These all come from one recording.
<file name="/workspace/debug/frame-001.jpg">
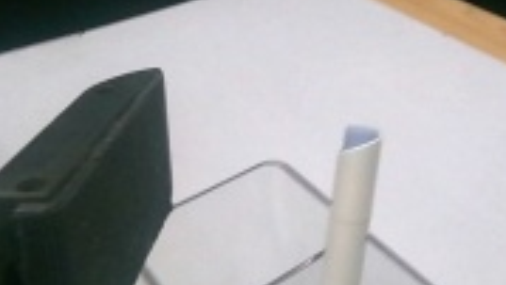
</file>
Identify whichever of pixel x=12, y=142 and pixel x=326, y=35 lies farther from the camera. pixel x=326, y=35
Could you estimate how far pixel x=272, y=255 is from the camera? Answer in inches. 9.4
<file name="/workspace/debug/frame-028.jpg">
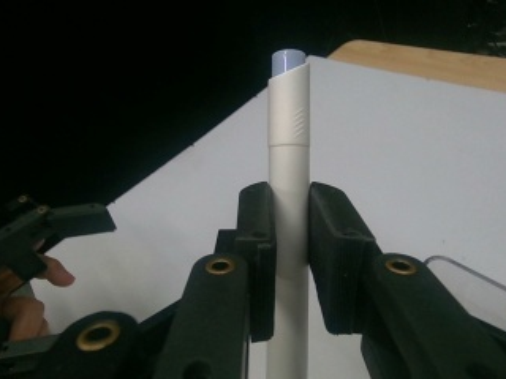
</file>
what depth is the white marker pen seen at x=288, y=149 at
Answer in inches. 3.4
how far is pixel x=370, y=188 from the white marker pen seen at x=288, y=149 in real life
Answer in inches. 10.8
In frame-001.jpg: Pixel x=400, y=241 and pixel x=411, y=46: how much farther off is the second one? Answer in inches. 6.9
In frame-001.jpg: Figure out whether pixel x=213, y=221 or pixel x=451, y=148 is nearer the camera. pixel x=213, y=221
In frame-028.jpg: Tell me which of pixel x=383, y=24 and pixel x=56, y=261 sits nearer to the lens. pixel x=56, y=261
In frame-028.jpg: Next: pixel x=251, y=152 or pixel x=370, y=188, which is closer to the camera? pixel x=370, y=188
